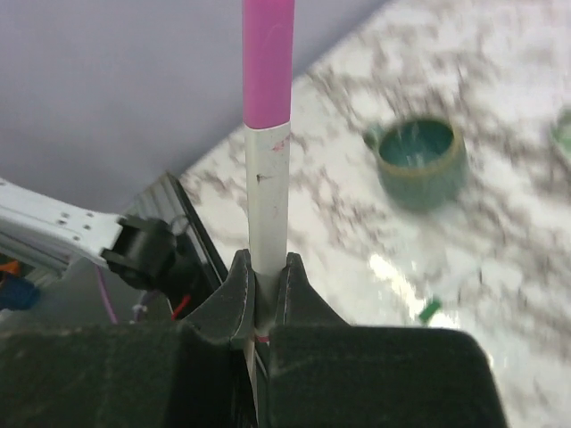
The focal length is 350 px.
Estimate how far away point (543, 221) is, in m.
0.38
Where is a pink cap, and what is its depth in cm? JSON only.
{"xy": [266, 18], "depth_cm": 7.6}
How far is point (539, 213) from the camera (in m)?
0.38
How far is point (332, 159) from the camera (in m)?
0.56
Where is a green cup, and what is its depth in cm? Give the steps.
Position in the image: (421, 156)
Edges: (405, 119), (439, 205)
Size in pixels = sqrt((439 - 405)^2 + (205 - 119)^2) = 92 px
Physical size ≈ 11.4 cm
Distance from the camera = focal length * physical size / size in pixels = 350 * 11.4 / 92 = 43.4 cm
